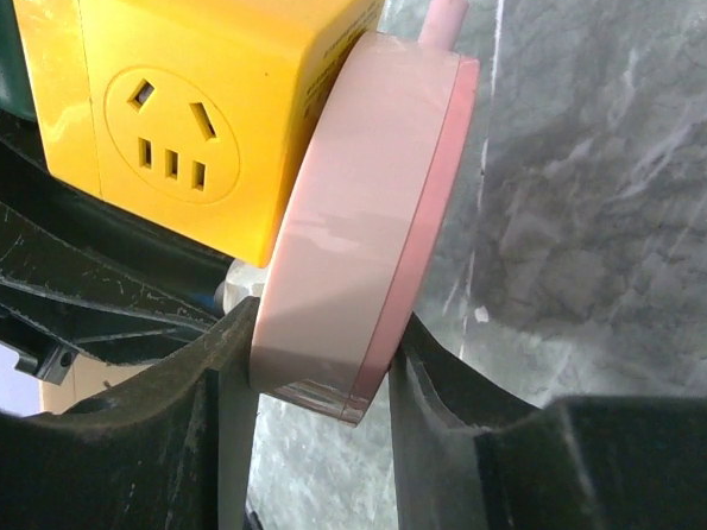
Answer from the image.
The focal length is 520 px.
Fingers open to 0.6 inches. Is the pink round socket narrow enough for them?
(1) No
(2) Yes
1
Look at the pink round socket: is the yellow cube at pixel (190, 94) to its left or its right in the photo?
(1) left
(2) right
1
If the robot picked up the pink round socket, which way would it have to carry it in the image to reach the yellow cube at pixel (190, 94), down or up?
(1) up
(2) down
1
